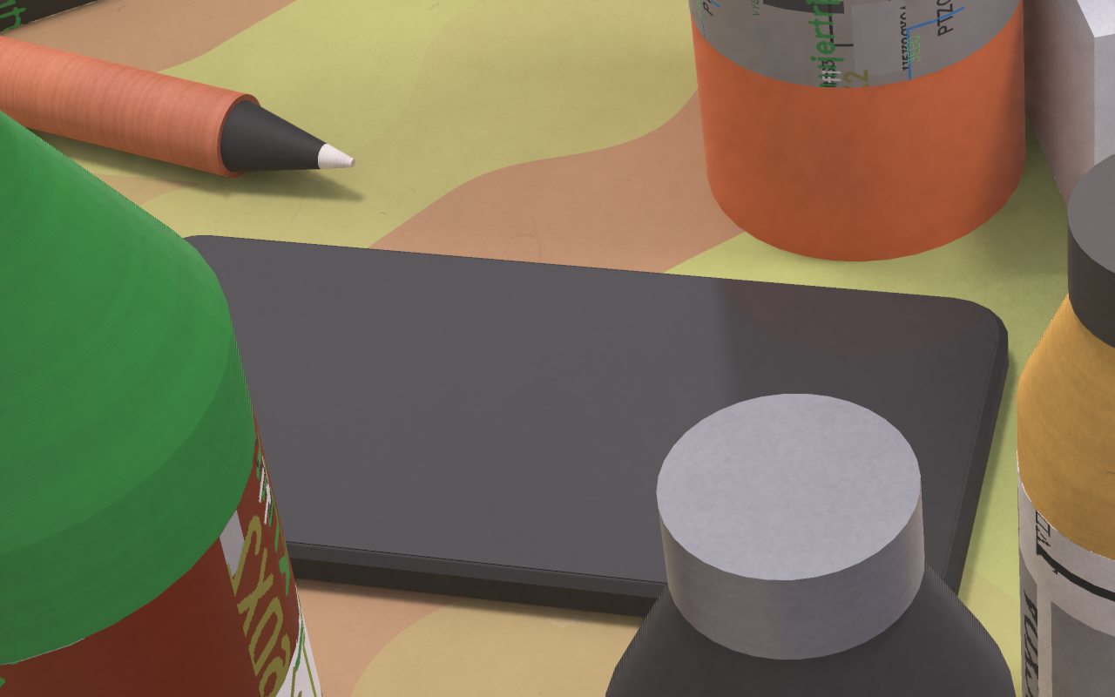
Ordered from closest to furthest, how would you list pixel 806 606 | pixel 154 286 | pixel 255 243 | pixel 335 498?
pixel 806 606, pixel 154 286, pixel 335 498, pixel 255 243

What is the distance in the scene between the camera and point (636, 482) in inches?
21.10

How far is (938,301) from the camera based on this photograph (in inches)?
22.08

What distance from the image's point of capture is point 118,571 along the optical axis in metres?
0.383

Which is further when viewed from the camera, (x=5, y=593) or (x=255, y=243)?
(x=255, y=243)

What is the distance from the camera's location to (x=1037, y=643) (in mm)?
460

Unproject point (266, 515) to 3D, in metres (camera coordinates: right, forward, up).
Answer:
(-0.037, 0.412, -0.021)

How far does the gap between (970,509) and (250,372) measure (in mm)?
131

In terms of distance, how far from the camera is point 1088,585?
0.440 metres

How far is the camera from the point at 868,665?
0.366 meters

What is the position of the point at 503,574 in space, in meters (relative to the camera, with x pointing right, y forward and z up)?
(-0.009, 0.525, -0.037)

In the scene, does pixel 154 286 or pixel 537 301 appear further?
pixel 537 301

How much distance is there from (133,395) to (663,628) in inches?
2.69

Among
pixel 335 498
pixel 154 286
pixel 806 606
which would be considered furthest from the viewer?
pixel 335 498

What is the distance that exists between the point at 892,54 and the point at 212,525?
7.89 inches

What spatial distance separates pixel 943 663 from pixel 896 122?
0.204 m

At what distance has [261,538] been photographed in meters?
0.410

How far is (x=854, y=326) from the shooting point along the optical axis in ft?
1.832

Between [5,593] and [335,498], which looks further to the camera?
[335,498]

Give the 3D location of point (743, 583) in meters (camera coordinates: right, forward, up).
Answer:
(0.021, 0.355, -0.026)

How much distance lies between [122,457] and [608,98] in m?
0.264

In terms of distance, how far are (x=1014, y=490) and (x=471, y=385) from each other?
0.313 feet

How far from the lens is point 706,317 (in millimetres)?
564
